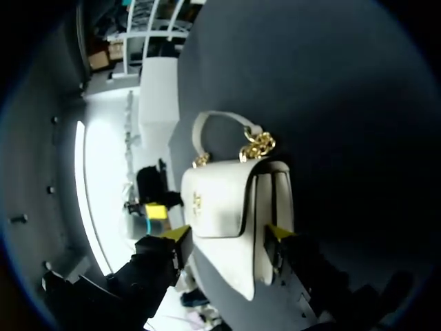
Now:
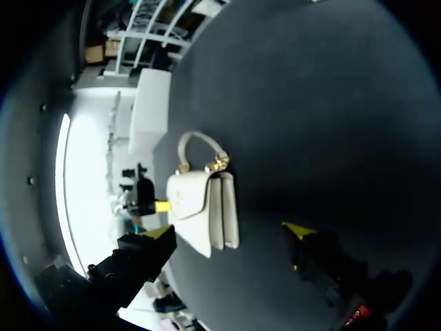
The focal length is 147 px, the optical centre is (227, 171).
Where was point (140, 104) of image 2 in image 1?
[145, 94]
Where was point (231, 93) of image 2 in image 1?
[251, 51]
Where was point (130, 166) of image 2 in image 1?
[152, 163]
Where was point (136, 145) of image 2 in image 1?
[148, 138]
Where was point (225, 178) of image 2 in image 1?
moved
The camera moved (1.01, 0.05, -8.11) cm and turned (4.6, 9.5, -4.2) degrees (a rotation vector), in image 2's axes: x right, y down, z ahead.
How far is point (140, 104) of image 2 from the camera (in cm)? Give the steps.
Match in image 1: (145, 94)
Lens distortion: too large to triangulate
Depth by eye ≈ 45.0 cm
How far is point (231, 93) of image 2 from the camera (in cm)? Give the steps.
Match in image 1: (251, 51)
Lens distortion: too large to triangulate
Depth by eye ≈ 23.0 cm
